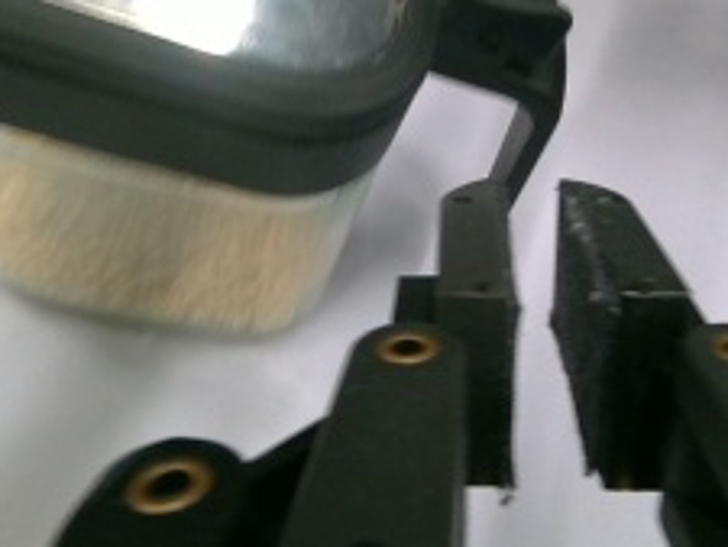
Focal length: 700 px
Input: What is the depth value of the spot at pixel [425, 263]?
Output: That's 17.2cm.
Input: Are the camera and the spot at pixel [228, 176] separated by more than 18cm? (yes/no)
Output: No.
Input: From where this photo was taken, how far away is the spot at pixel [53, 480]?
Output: I'd say 14.0cm.
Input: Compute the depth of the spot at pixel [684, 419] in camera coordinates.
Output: Close to 7.1cm.
